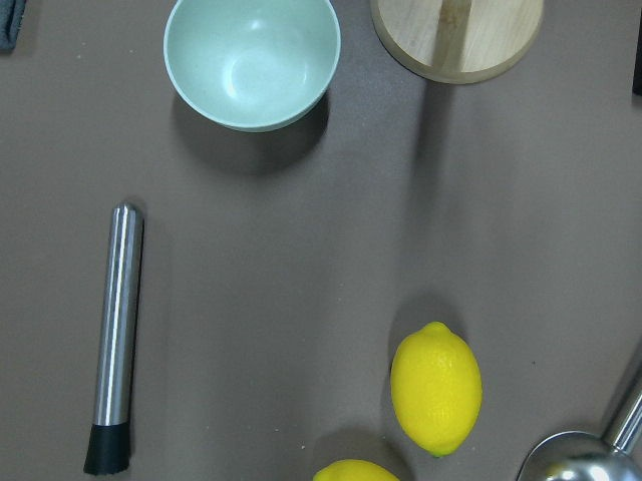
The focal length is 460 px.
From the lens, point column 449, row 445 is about 312mm away.
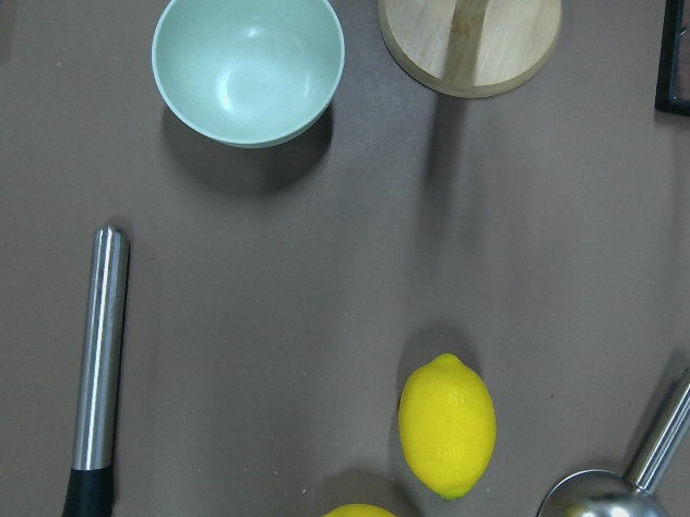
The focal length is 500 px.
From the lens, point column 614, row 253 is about 391mm away.
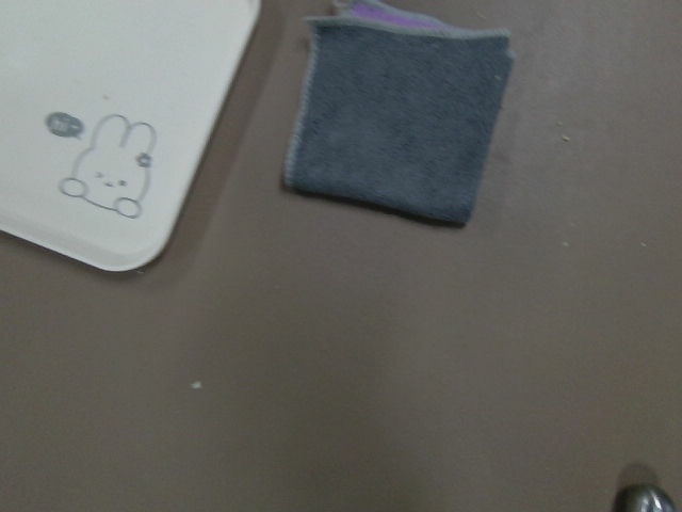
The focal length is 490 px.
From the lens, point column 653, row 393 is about 295mm away.
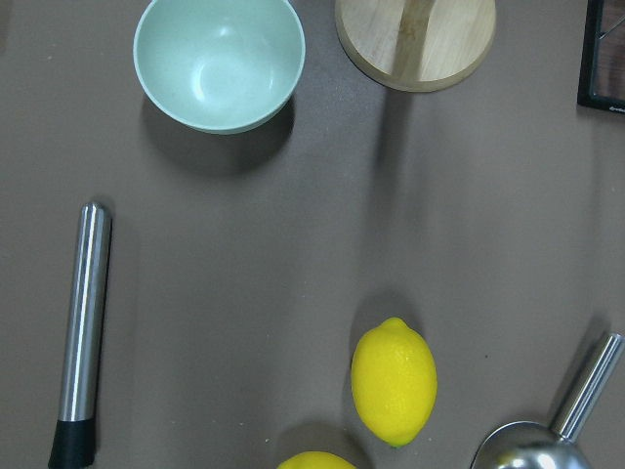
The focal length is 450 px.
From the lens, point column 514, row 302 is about 389mm away.
